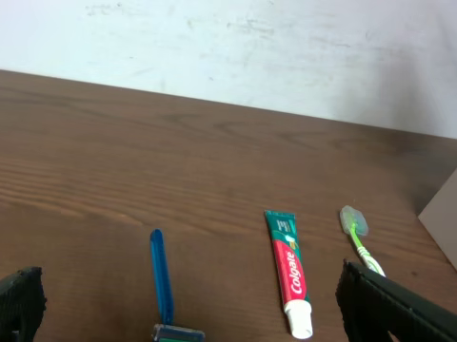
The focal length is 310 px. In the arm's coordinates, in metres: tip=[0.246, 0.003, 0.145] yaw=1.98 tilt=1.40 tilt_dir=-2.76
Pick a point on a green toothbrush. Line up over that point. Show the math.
Green toothbrush: pixel (355, 226)
Spot straight below the gripper: below the picture
Gap right in the picture ~ 0.218 m
Gap up in the picture ~ 0.188 m
Picture right, in the arm's axes = (cos(yaw), sin(yaw)) = (cos(1.98), sin(1.98)) = (-0.398, 0.917)
Picture up, in the arm's axes = (-sin(yaw), cos(yaw)) = (-0.917, -0.398)
Move = gap right * picture right + gap up * picture up = 0.218 * (-0.398, 0.917) + 0.188 * (-0.917, -0.398) = (-0.259, 0.125) m
Goal = tip + move = (0.246, 0.003) + (-0.259, 0.125) = (-0.013, 0.128) m
Distance to move = sqrt((-0.259)**2 + 0.125**2) = 0.288 m
Already lined up (within 0.02 m)? 0.288 >= 0.02, so no
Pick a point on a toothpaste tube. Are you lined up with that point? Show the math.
Toothpaste tube: pixel (281, 219)
Spot straight below the gripper: below the picture
Gap right in the picture ~ 0.130 m
Gap up in the picture ~ 0.188 m
Picture right, in the arm's axes = (cos(yaw), sin(yaw)) = (cos(1.98), sin(1.98)) = (-0.398, 0.917)
Picture up, in the arm's axes = (-sin(yaw), cos(yaw)) = (-0.917, -0.398)
Move = gap right * picture right + gap up * picture up = 0.130 * (-0.398, 0.917) + 0.188 * (-0.917, -0.398) = (-0.224, 0.044) m
Goal = tip + move = (0.246, 0.003) + (-0.224, 0.044) = (0.022, 0.047) m
Distance to move = sqrt((-0.224)**2 + 0.044**2) = 0.228 m
Lined up (within 0.02 m)? 0.228 >= 0.02, so no
